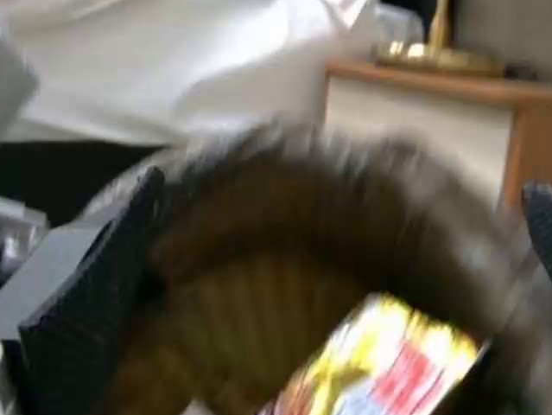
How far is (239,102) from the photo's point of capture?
0.690 m

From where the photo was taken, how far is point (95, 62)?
60.3cm

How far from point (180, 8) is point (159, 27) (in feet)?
0.132

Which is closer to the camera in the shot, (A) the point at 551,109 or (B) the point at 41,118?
(A) the point at 551,109

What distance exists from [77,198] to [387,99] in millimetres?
455

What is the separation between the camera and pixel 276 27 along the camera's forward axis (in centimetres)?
69.8

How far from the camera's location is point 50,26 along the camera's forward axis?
1.881 ft

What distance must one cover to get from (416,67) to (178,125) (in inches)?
14.29

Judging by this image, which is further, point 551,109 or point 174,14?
point 174,14

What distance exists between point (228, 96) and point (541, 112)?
0.447 metres

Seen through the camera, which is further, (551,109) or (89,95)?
(89,95)

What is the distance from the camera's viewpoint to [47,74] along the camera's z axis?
582 millimetres

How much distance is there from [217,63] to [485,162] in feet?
1.363

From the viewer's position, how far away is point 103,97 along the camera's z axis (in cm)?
61.0

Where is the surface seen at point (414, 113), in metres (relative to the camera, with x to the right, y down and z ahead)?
(0.177, -0.090, 0.520)

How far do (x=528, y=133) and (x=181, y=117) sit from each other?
47.6cm

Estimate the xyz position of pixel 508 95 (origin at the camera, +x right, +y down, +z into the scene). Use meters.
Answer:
(0.232, -0.084, 0.398)

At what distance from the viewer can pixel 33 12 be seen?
554 millimetres

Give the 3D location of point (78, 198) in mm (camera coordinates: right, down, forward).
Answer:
(-284, -10, 633)

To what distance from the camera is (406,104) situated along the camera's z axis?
53.3 centimetres

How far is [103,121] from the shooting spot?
612 millimetres
